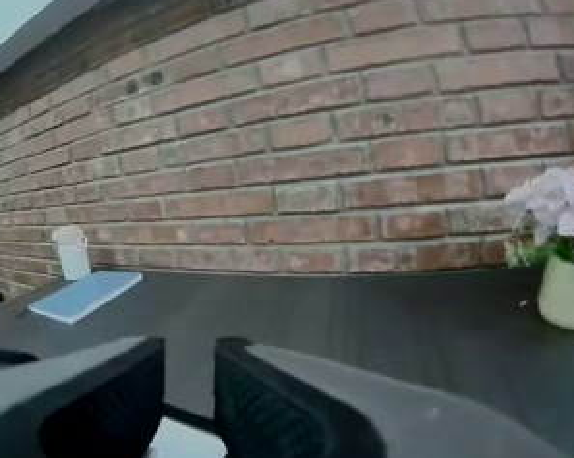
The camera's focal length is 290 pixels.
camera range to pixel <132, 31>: 20.1 inches
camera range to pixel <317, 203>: 21.4 inches
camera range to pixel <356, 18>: 17.7 inches
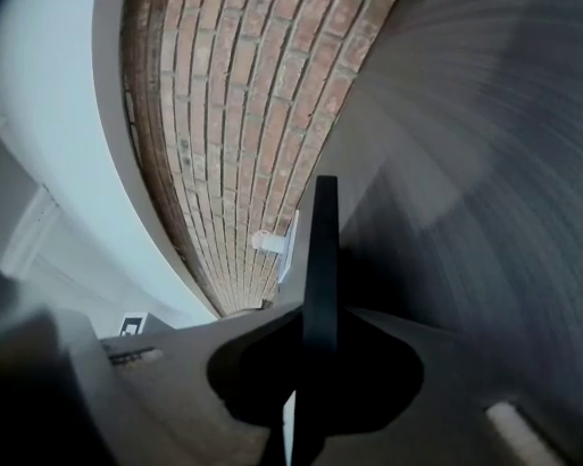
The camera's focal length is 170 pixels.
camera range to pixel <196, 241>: 40.2 inches
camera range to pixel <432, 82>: 2.8 inches
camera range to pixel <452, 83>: 2.1 inches
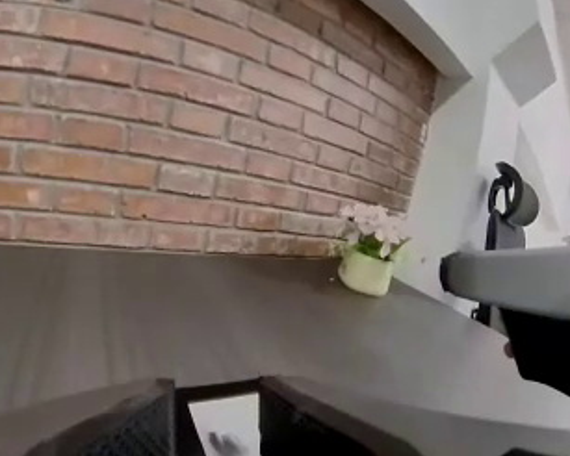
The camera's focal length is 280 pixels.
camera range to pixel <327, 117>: 26.6 inches
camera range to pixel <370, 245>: 22.7 inches
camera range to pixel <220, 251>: 23.4 inches
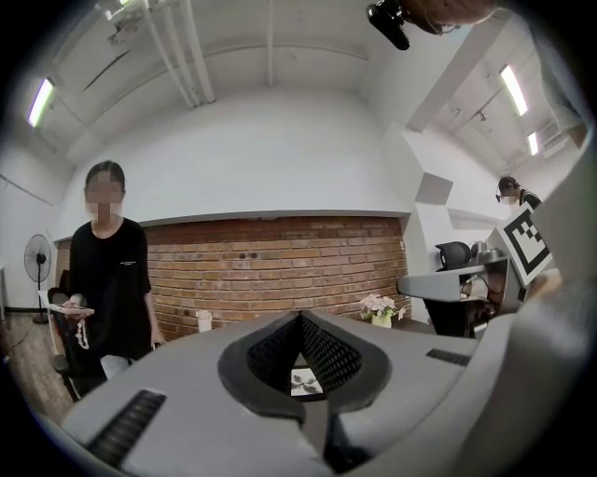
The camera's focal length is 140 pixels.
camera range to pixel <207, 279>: 29.7 inches
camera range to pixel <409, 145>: 29.0 inches
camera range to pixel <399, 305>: 31.8 inches
